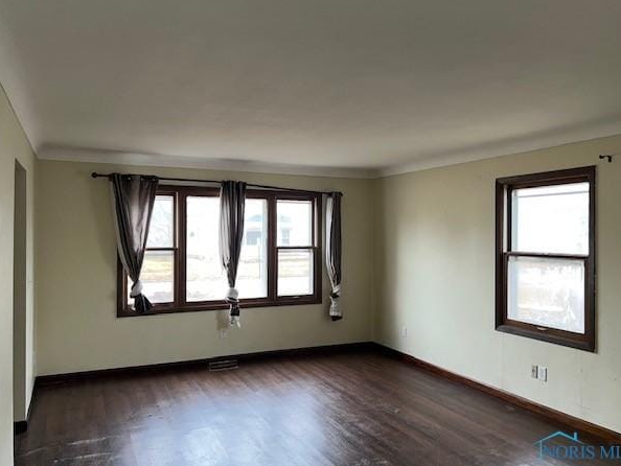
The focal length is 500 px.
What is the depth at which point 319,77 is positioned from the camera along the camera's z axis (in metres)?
2.72

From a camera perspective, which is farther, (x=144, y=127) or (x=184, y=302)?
(x=184, y=302)

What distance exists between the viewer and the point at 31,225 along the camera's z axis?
466cm

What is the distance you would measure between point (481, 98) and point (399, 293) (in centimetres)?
365

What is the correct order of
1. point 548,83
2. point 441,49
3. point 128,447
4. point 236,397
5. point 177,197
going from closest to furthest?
point 441,49, point 548,83, point 128,447, point 236,397, point 177,197

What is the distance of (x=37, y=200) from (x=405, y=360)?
4.56 m

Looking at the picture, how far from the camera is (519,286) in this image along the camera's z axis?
478 centimetres

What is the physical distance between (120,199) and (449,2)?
14.5 ft

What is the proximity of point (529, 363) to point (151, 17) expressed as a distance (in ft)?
13.9

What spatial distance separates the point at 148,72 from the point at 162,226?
334 centimetres

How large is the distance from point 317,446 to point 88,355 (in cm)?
299

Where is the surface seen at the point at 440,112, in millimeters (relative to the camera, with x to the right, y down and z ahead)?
(915, -849, 3499)

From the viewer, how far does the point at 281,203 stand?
21.2ft

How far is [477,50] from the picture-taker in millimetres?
2312

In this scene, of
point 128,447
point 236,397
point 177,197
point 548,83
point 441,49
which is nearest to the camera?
point 441,49

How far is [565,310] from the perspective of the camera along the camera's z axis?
4.31 m

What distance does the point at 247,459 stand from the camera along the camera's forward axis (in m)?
3.54

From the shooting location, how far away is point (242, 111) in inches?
138

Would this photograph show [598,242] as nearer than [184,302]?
Yes

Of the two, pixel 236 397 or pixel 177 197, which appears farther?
pixel 177 197

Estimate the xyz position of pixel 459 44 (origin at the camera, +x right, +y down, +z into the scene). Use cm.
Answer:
(67, -85, 224)

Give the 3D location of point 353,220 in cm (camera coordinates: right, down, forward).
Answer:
(60, -17, 687)

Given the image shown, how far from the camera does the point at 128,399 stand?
478cm
